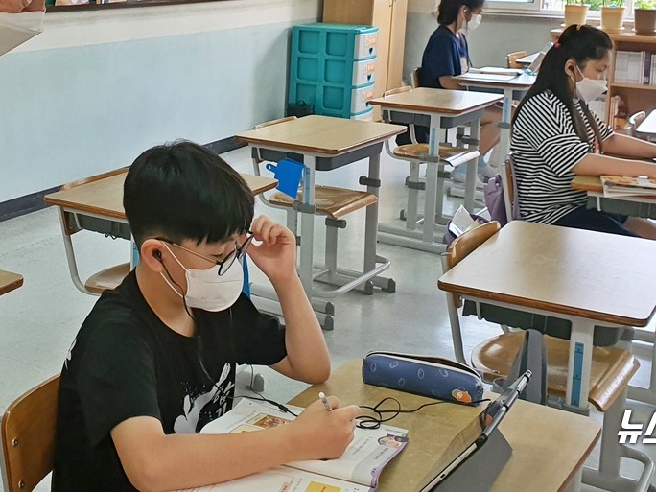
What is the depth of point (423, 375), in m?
1.56
